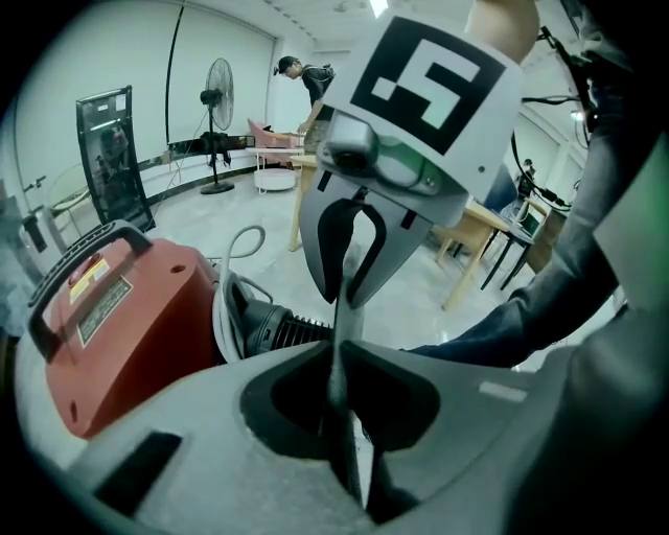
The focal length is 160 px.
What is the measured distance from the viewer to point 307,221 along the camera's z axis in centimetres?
13.1

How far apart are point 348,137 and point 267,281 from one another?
660 mm

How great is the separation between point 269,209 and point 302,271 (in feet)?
2.570

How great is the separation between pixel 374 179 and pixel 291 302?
569 millimetres

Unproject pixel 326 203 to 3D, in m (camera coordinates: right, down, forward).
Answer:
(-0.006, -0.049, 0.124)

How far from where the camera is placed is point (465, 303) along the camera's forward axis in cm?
71.9

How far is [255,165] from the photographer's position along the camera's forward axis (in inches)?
91.60

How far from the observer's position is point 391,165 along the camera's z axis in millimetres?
97

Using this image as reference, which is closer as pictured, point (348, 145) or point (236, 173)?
point (348, 145)

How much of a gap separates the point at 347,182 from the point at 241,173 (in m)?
2.894

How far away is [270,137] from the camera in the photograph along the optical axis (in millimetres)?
1812

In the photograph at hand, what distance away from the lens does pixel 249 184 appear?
68.48 inches

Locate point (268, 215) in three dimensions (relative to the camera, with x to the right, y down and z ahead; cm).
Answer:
(-50.6, -36.1, 113.0)

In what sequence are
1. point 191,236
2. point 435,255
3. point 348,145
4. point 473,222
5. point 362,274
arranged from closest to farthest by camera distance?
1. point 348,145
2. point 362,274
3. point 473,222
4. point 191,236
5. point 435,255

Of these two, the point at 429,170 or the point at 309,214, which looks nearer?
the point at 429,170

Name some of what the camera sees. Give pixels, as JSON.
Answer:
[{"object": "person", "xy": [309, 88]}, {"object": "standing fan", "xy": [217, 115]}]

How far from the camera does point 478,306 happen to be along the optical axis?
71.1 centimetres

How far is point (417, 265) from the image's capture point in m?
0.911
